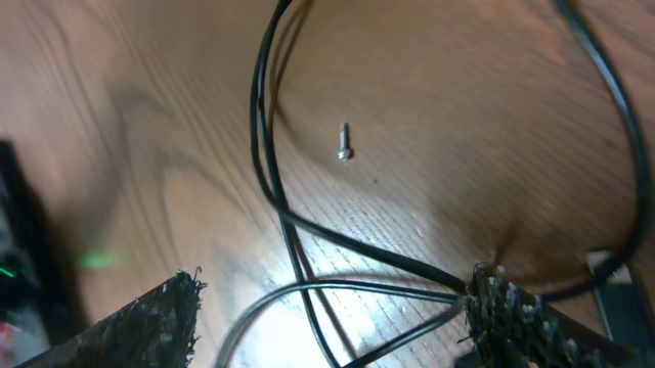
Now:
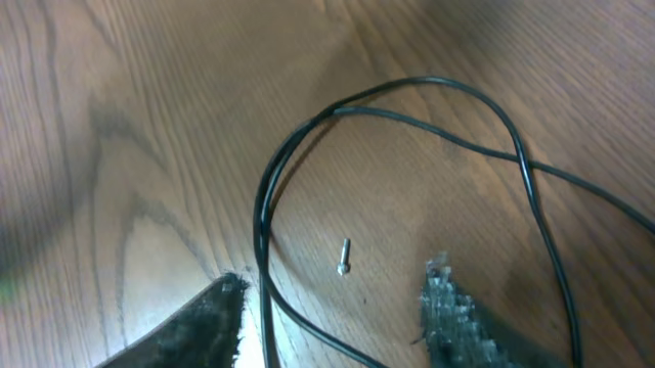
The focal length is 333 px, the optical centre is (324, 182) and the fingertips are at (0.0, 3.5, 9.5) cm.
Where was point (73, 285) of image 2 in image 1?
[136, 237]
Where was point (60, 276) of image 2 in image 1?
[127, 232]
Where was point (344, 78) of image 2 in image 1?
out of view
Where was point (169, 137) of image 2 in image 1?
[169, 87]
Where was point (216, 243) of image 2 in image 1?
[229, 169]
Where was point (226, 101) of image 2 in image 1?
[204, 31]
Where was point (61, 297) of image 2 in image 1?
[132, 249]
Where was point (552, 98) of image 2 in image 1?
out of view
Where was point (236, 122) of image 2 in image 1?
[217, 46]
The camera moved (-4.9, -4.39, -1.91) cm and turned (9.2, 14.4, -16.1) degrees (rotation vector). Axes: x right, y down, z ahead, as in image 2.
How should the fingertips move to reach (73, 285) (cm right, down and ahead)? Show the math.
Same point in image 1: (136, 237)
Lens distortion: small
Corrected for the turn = (136, 237) rotated by (-9.2, -14.4, 16.1) degrees = (-23, 229)
Parallax in x = -23 - 73 = -96 px
Pixels from centre = -23 - 324 = -347 px
Depth = (focal length * move right - pixels from centre * move ahead) / parallax = (333 * (-4.9) - (-347) * (-1.91)) / (-96) = (-1631.7 - 662.77) / (-96) = -2294.47 / (-96) = 23.9 cm
Right of the camera ~ -18.3 cm
Down from the camera ~ 7.5 cm
Offset = (right, down, depth) - fingertips = (-18.3, 7.5, 23.9) - (0.0, 3.5, 9.5) = (-18.3, 4.0, 14.4) cm
Is that point where the fingertips would close? no
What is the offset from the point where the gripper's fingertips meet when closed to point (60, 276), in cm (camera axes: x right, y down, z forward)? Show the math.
Same point in image 1: (127, 232)
Lens distortion: small
Corrected for the turn = (127, 232) rotated by (-9.2, -14.4, 16.1) degrees = (-34, 220)
Parallax in x = -34 - 60 = -94 px
Pixels from centre = -34 - 324 = -358 px
Depth = (focal length * move right - pixels from centre * move ahead) / parallax = (333 * (-4.9) - (-358) * (-1.91)) / (-94) = (-1631.7 - 683.78) / (-94) = -2315.48 / (-94) = 24.6 cm
Right of the camera ~ -19.7 cm
Down from the camera ~ 7.1 cm
Offset = (right, down, depth) - fingertips = (-19.7, 7.1, 24.6) - (0.0, 3.5, 9.5) = (-19.7, 3.6, 15.1) cm
Is that point where the fingertips would close? no
